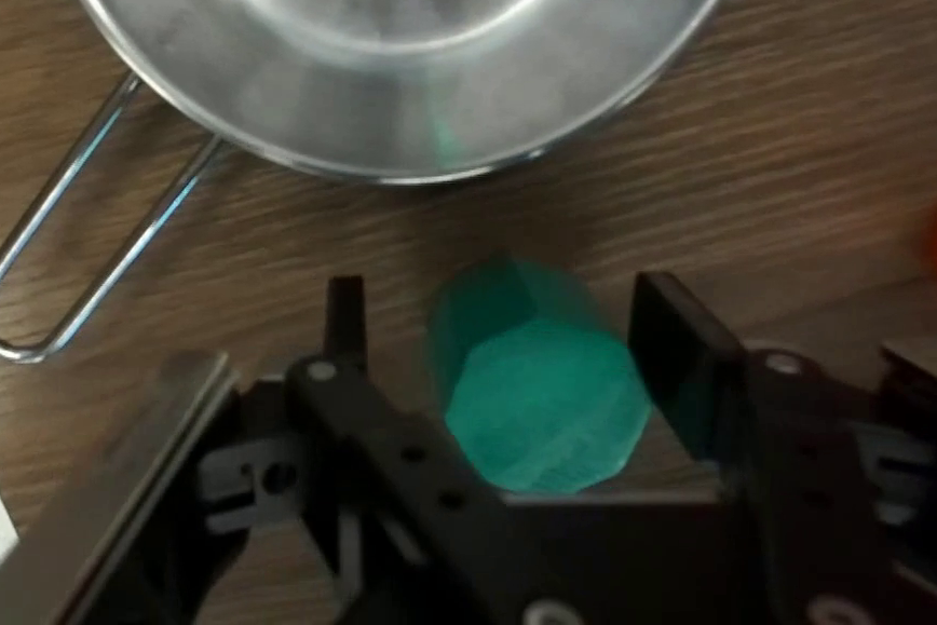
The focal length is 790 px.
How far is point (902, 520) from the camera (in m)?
0.117
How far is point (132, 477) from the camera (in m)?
0.097
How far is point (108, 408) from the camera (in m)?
0.197
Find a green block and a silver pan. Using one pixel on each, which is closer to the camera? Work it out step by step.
Green block: at (538, 380), depth ≈ 13.9 cm
Silver pan: at (394, 8), depth ≈ 16.9 cm
Comparison: 13.9 < 16.9
Closer to the camera: green block
